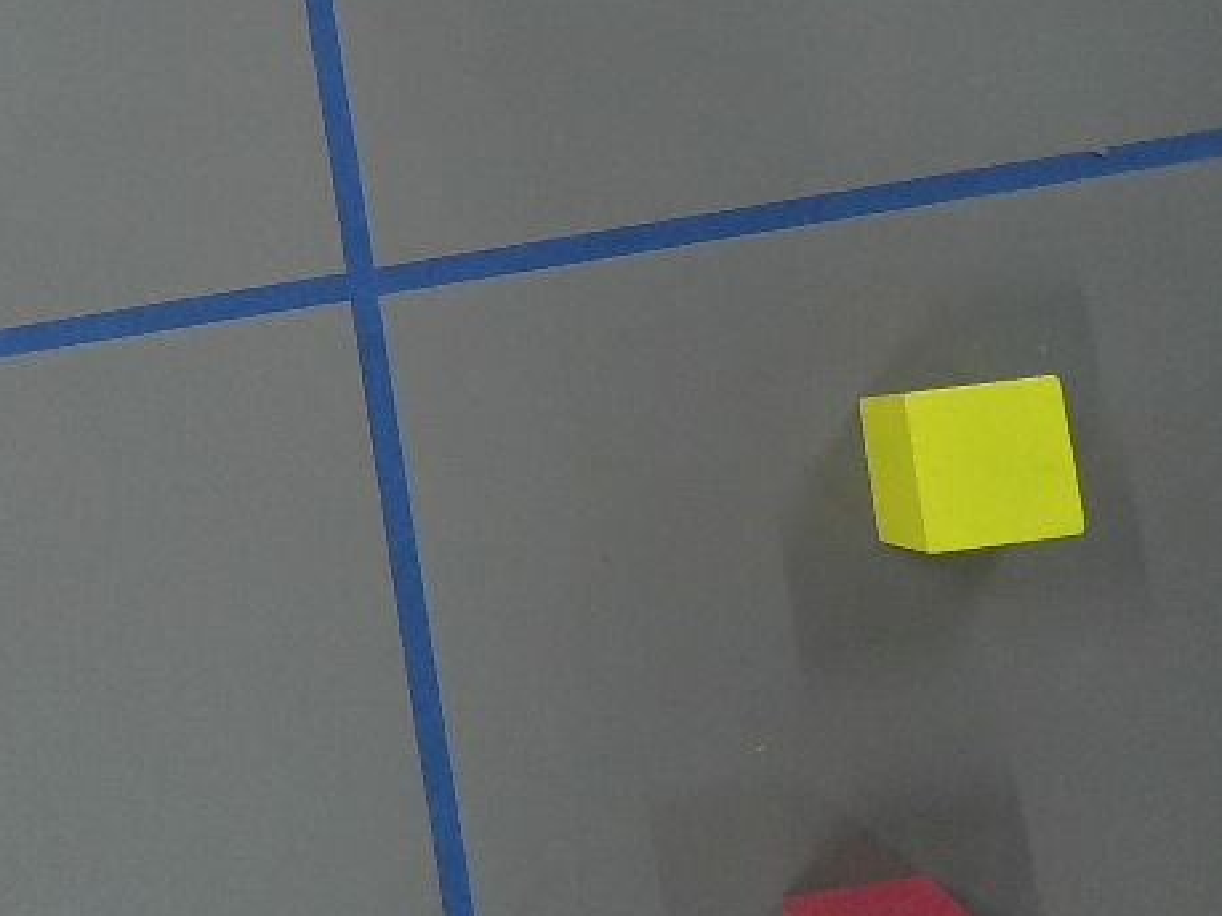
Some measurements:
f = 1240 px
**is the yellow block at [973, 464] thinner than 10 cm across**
Yes

